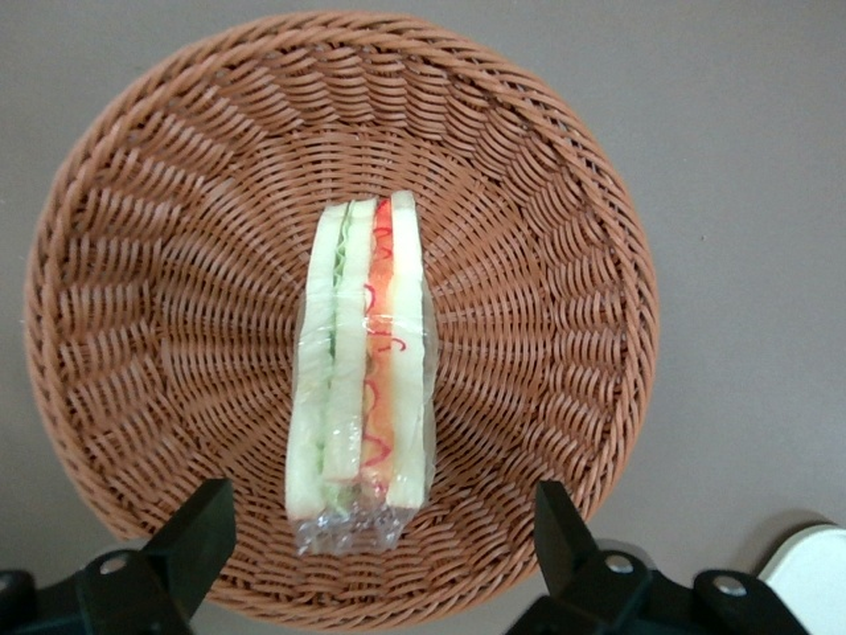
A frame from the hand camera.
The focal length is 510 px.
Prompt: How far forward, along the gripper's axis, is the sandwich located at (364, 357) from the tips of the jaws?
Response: 3.4 cm

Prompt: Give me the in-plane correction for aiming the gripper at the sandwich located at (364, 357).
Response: left 1.1 cm and up 3.5 cm

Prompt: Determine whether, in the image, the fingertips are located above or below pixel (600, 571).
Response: above

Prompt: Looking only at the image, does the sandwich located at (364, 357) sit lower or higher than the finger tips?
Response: higher

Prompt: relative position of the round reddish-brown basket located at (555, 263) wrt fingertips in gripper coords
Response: right 8.1 cm, up 6.5 cm and forward 12.0 cm

